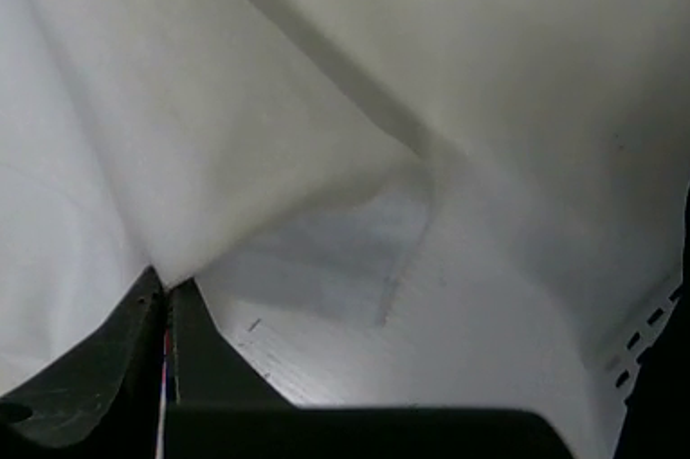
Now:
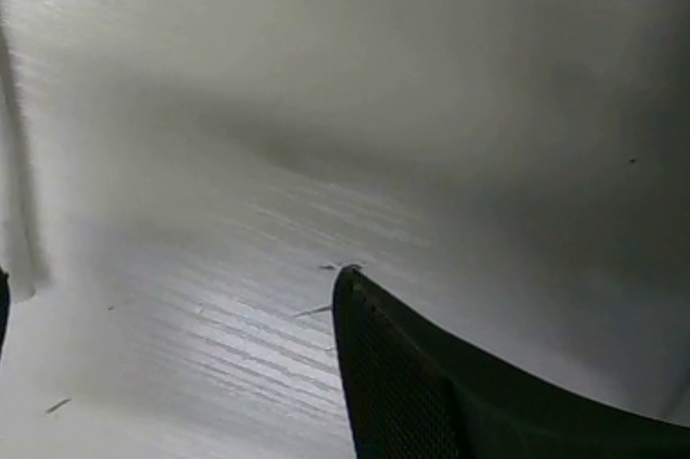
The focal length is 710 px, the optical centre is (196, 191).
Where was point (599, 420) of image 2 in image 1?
on the gripper
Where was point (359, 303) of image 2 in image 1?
on the gripper
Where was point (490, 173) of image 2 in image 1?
[516, 138]
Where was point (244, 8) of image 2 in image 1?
out of view
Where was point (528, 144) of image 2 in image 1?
[547, 123]
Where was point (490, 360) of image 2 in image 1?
on the gripper
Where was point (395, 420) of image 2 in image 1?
on the gripper
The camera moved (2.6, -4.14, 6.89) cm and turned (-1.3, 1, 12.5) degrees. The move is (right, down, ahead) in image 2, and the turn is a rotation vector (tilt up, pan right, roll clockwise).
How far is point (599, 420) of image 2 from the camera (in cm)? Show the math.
In image 1: it moves with the camera, so can't triangulate
Depth ≈ 7.1 cm
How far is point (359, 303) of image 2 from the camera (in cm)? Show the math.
In image 1: it moves with the camera, so can't triangulate
Depth ≈ 12.3 cm
